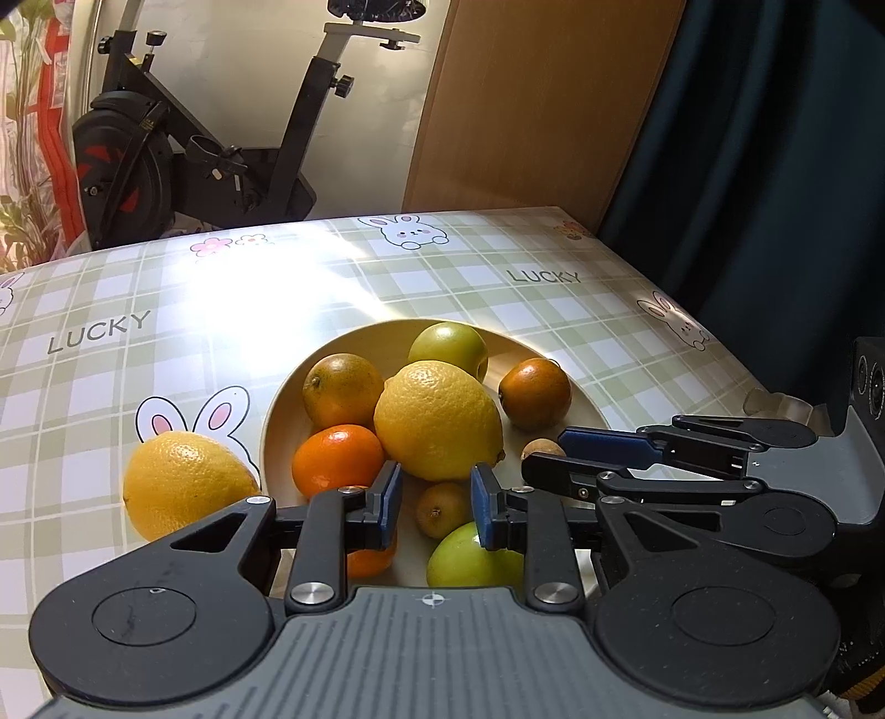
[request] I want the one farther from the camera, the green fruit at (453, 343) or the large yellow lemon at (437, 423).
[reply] the green fruit
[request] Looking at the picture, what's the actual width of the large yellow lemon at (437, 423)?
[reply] 53 millimetres
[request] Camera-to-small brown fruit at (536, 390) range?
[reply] 224 millimetres
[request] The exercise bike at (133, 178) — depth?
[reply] 765 millimetres
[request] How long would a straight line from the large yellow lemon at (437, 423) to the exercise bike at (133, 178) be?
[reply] 1103 millimetres
